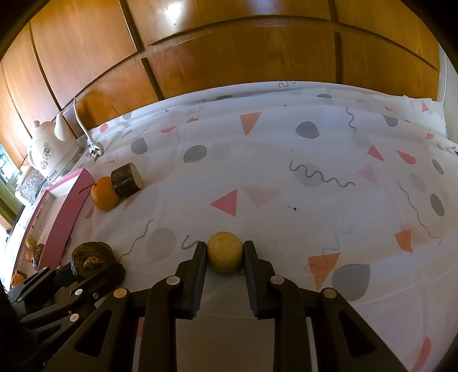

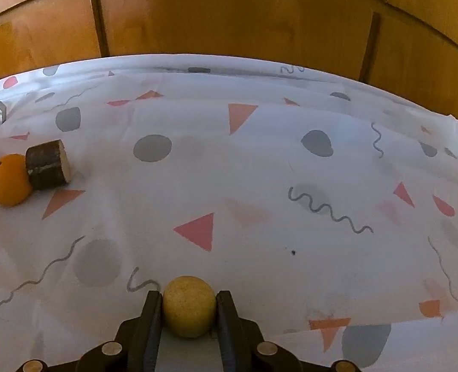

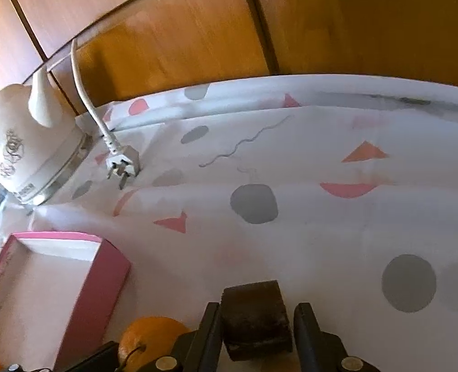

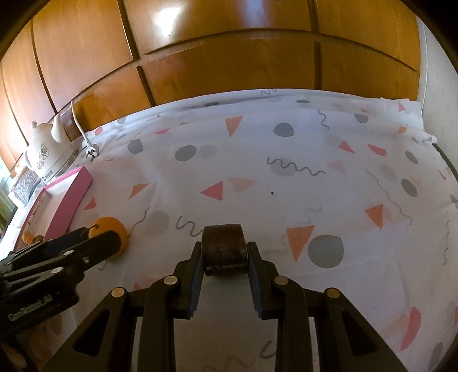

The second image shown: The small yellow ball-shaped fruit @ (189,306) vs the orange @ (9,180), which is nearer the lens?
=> the small yellow ball-shaped fruit
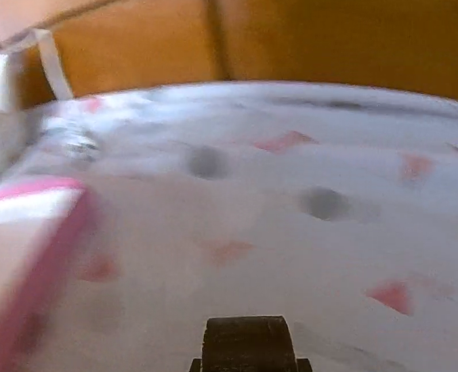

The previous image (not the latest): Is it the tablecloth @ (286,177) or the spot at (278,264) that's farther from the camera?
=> The tablecloth @ (286,177), it's more distant.
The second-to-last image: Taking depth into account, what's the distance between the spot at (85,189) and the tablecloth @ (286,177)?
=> 29.1 cm
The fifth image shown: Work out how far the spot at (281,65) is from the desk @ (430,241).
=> Around 26.8 cm, point to point.
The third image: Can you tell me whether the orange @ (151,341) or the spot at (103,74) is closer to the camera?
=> Looks like the orange @ (151,341).
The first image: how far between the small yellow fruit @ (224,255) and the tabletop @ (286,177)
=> About 9.2 cm apart.
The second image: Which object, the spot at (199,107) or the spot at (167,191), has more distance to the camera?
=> It's the spot at (199,107).
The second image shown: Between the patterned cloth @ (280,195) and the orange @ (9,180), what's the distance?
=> roughly 19.1 cm
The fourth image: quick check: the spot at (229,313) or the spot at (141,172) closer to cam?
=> That would be the spot at (229,313).
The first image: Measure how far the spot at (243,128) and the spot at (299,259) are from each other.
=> Best guess: 15.8 cm.
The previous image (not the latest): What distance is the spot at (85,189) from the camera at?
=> It's roughly 21.8 cm from the lens.
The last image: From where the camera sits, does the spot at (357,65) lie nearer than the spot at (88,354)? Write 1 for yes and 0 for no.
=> 0
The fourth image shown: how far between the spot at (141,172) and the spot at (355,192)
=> The distance is about 26.2 cm.
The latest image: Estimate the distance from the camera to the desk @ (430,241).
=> That's 20.1 cm.
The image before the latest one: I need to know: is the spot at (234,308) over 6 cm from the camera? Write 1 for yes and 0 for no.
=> 1
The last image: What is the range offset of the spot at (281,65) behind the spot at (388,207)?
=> Looks like 16.2 cm.
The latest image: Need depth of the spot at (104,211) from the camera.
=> Looks like 26.6 cm.
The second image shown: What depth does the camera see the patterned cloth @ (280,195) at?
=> Around 18.0 cm.
